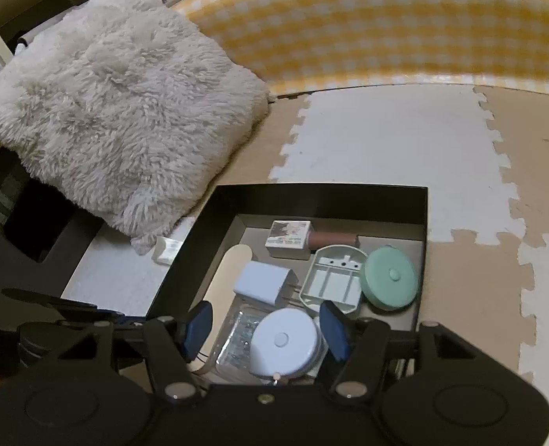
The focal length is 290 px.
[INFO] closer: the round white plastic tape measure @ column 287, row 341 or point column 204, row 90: round white plastic tape measure @ column 287, row 341
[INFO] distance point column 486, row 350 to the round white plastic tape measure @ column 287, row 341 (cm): 15.5
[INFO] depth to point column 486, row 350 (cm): 16.0
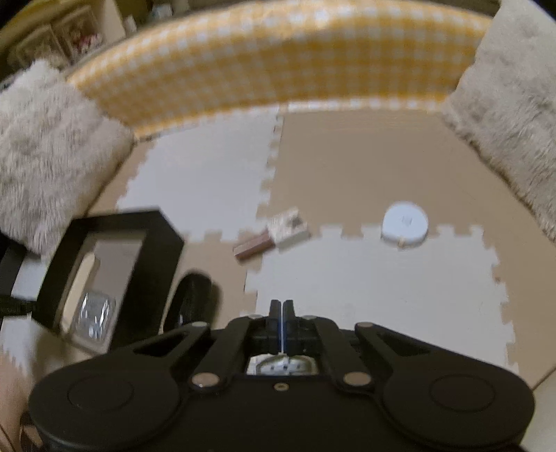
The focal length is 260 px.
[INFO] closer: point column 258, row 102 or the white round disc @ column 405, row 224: white round disc @ column 405, row 224
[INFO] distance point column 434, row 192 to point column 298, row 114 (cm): 28.8
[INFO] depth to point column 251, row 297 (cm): 26.5
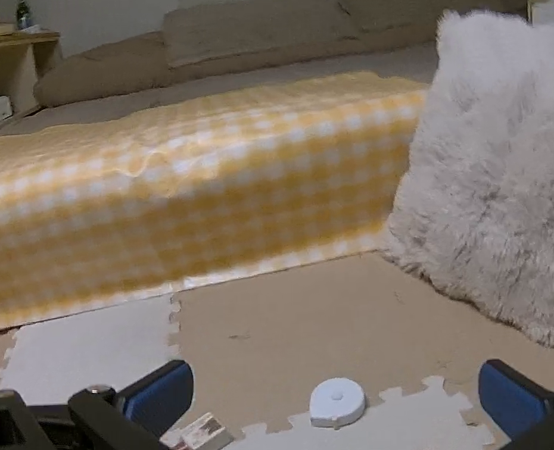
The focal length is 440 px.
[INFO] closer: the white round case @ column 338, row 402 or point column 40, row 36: white round case @ column 338, row 402
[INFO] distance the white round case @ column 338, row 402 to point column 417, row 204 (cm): 28.1
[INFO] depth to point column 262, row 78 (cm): 144.7
